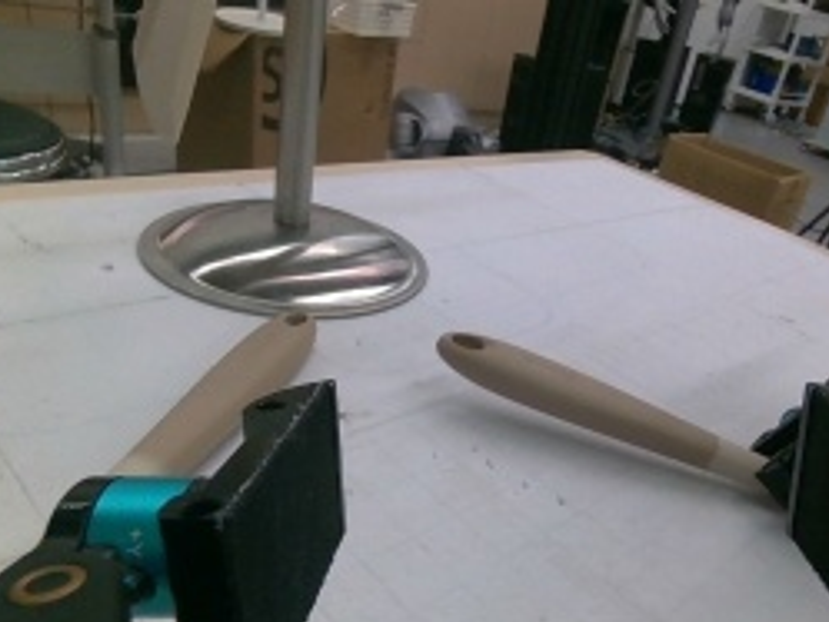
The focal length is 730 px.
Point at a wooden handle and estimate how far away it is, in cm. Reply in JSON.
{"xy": [501, 367], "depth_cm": 28.5}
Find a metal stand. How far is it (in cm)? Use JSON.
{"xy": [261, 257], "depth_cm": 35.9}
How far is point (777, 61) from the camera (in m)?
4.139
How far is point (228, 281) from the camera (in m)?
0.342
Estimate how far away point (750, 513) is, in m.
0.281
